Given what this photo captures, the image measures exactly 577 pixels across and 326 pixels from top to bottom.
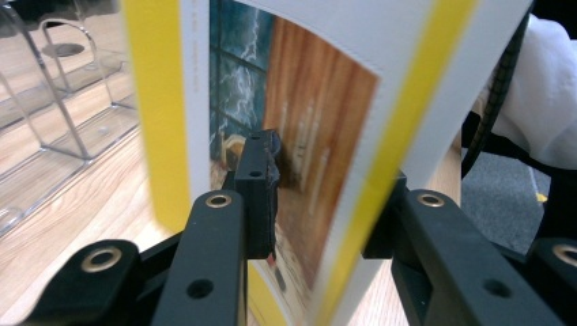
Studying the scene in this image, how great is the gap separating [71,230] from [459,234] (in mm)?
229

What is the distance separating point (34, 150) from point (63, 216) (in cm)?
8.7

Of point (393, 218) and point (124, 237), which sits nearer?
point (393, 218)

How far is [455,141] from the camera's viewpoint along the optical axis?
12.96 inches

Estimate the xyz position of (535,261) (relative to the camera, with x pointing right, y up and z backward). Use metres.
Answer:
(0.051, -0.020, -0.060)

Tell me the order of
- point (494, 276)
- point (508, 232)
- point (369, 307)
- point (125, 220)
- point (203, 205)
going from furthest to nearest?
point (508, 232)
point (125, 220)
point (369, 307)
point (203, 205)
point (494, 276)

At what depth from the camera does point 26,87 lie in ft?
1.035

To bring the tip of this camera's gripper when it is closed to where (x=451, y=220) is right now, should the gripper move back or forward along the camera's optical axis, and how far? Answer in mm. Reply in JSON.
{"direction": "back", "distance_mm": 44}

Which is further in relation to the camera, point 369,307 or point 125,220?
point 125,220

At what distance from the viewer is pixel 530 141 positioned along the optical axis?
0.291m

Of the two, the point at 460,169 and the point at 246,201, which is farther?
the point at 460,169

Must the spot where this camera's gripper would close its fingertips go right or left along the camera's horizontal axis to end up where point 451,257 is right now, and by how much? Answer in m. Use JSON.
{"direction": "right", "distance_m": 0.021}

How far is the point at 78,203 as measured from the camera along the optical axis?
215 mm

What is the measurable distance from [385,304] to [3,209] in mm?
263

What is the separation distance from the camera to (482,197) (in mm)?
1160

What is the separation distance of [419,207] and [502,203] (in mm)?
1356

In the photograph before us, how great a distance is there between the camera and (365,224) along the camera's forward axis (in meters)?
0.091

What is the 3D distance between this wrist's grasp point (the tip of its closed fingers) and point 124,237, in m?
0.155

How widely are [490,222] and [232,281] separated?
127.8cm

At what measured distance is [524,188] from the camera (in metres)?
1.227

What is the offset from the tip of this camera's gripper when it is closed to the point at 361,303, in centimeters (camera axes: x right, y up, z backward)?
(3.5, -8.5, -7.0)

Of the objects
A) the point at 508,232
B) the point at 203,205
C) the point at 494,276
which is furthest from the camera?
the point at 508,232

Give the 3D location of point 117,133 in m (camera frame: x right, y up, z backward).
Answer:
(-0.160, 0.028, -0.276)

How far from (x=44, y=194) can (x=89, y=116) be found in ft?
0.346

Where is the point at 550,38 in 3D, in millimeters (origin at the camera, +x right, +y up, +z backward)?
(221, 105, -247)

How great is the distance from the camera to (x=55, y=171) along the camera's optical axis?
233 millimetres

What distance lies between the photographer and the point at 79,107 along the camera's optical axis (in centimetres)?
30.0
